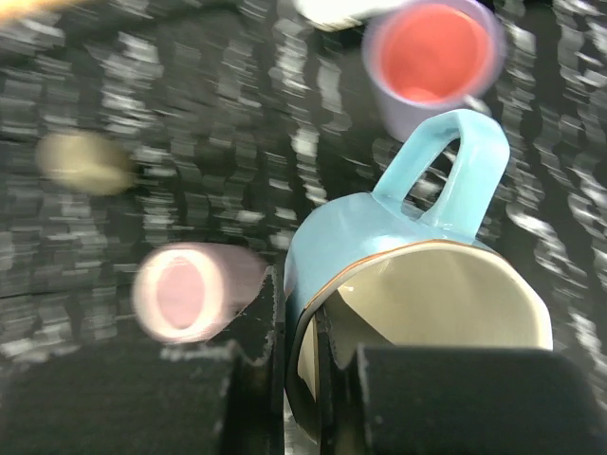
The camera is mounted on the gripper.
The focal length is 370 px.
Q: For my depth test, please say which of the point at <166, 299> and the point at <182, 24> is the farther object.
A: The point at <182, 24>.
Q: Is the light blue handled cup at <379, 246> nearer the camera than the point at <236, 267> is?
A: Yes.
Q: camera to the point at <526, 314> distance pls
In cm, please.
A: Roughly 11.5 cm.
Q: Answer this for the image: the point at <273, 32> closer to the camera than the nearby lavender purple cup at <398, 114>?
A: No.
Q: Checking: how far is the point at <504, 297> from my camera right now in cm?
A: Roughly 12.0 cm.
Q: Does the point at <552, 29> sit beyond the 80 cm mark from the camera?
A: No.
